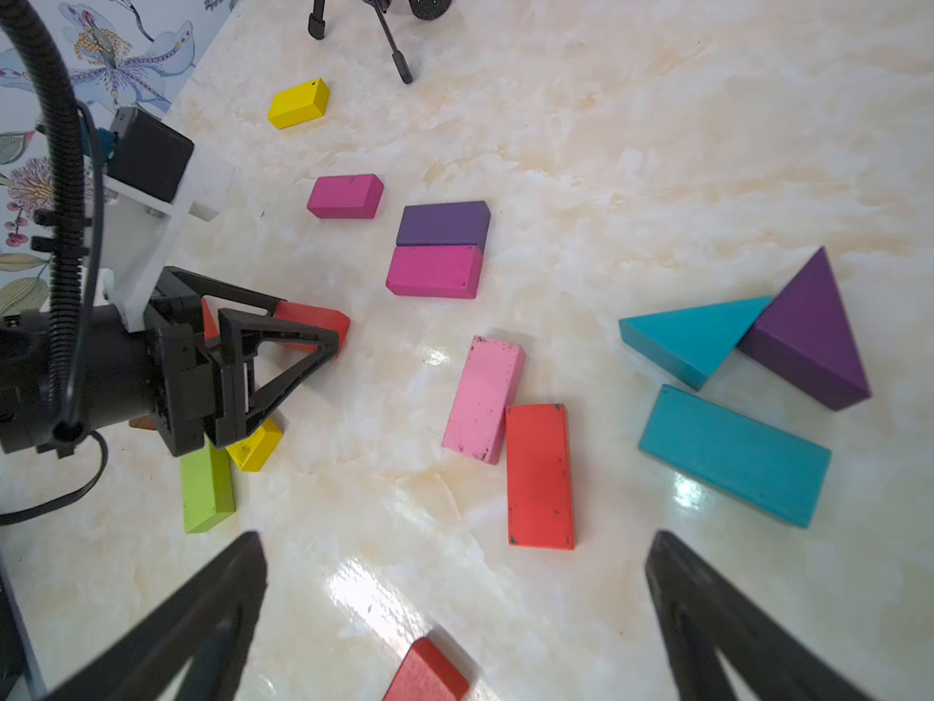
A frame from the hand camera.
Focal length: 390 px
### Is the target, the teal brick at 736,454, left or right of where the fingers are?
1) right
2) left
1

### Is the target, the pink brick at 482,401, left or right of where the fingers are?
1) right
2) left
1

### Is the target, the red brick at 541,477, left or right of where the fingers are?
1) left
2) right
2

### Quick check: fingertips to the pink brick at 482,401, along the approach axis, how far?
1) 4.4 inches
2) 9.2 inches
1

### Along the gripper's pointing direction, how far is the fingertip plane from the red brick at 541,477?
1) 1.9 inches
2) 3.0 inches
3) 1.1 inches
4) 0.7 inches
2

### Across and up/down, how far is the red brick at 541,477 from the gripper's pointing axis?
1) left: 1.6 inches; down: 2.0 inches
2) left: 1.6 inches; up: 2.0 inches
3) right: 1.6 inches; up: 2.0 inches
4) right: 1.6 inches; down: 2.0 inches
4

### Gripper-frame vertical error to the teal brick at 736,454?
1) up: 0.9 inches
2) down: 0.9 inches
2

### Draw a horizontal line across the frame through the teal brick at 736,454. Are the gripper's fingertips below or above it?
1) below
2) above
1

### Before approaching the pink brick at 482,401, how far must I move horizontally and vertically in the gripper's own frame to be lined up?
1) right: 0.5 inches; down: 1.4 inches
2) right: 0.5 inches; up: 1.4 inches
1

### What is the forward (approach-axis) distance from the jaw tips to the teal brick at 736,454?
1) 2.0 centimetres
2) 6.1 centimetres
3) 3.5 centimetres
2

